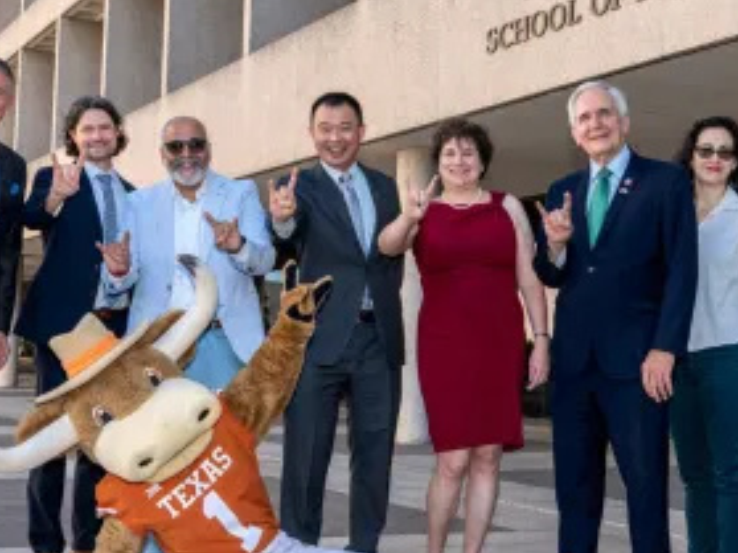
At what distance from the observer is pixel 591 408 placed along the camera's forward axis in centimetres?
493

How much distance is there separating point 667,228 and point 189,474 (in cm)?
210

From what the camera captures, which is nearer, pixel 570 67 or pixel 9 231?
pixel 9 231

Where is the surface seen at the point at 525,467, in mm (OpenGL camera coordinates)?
(1502, -1831, -11456)

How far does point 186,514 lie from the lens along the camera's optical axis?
13.9 ft

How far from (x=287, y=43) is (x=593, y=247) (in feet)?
38.0

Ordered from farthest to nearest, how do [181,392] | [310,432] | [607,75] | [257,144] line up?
[257,144]
[607,75]
[310,432]
[181,392]

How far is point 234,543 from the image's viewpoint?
13.9 feet

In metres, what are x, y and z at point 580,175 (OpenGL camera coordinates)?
(0.91, 0.43, -5.10)

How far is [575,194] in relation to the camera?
199 inches

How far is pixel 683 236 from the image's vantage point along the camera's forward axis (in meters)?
4.72

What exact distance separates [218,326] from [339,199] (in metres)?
0.78

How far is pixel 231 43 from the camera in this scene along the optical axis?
792 inches

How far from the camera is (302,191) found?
5108mm

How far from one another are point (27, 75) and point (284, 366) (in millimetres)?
24126

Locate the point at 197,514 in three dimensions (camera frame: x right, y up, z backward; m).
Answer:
(-0.61, -0.85, -4.24)

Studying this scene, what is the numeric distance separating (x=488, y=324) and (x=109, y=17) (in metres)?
18.8

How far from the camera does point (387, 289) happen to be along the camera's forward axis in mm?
5161

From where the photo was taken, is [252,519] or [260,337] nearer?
[252,519]

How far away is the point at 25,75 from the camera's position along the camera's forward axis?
88.8ft

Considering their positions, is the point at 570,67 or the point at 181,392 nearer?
the point at 181,392

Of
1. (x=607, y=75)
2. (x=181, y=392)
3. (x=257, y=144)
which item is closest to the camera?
(x=181, y=392)

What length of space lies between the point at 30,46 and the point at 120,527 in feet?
80.0
